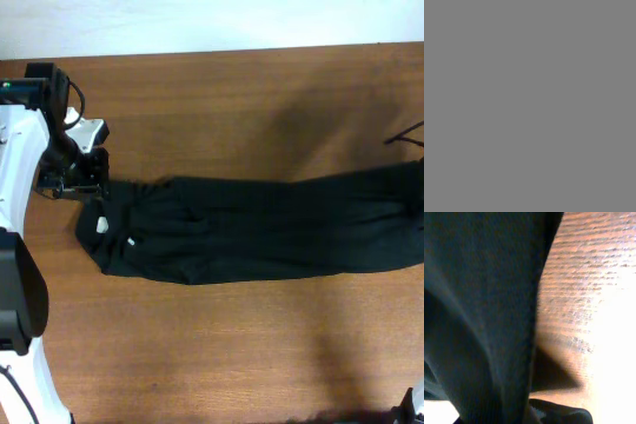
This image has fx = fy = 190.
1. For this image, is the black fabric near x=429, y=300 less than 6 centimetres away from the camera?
no
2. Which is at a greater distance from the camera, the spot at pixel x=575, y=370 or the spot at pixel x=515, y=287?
The spot at pixel x=575, y=370 is the more distant one.
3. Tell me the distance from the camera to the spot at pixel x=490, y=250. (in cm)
I'd estimate 9.7 centimetres.
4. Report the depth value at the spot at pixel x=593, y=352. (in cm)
13.4 centimetres or so.
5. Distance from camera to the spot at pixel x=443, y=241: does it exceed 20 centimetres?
no
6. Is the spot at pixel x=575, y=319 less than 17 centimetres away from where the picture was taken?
yes
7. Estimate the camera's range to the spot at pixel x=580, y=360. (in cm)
14.1 centimetres, roughly.
